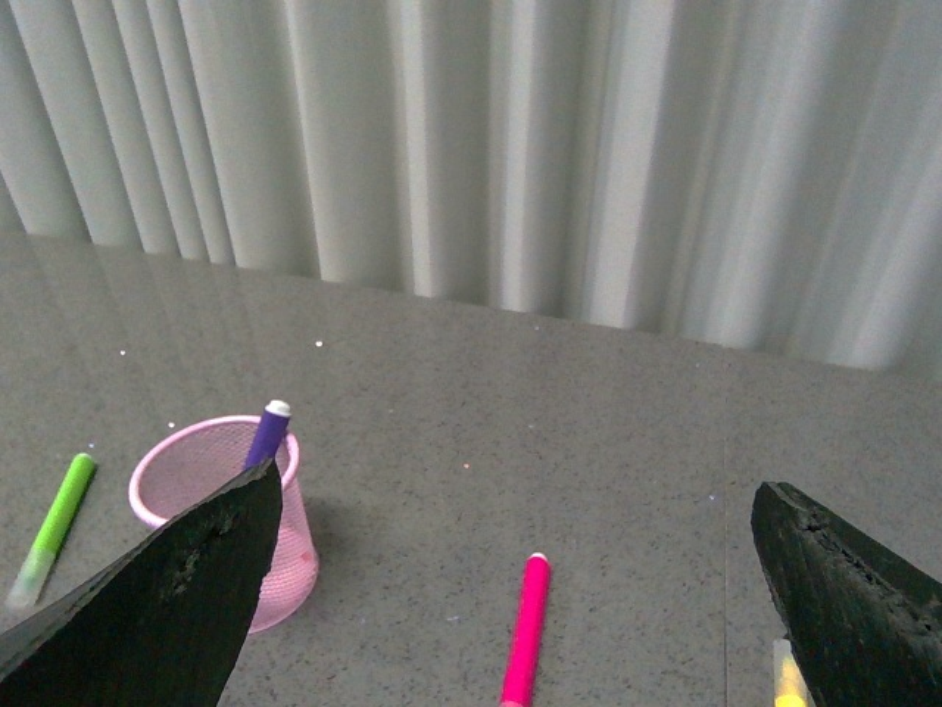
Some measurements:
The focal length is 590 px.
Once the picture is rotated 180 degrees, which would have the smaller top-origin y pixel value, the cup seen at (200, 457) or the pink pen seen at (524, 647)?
The pink pen.

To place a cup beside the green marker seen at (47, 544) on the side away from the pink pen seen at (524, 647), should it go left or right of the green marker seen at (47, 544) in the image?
Left.

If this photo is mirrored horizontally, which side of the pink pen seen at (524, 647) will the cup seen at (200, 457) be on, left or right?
Right.

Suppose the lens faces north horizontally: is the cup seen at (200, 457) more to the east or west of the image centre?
West.

